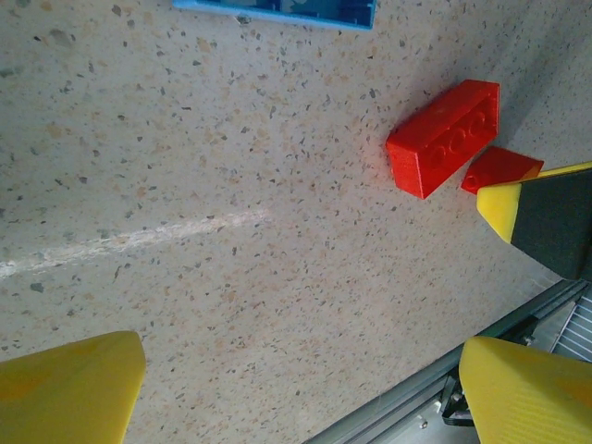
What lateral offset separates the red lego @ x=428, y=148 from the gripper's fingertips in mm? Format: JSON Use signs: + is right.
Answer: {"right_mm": 61}
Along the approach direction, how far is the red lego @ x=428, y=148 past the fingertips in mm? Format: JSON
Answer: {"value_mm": 103}
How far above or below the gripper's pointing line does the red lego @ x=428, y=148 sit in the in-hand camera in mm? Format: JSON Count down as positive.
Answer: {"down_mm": -26}
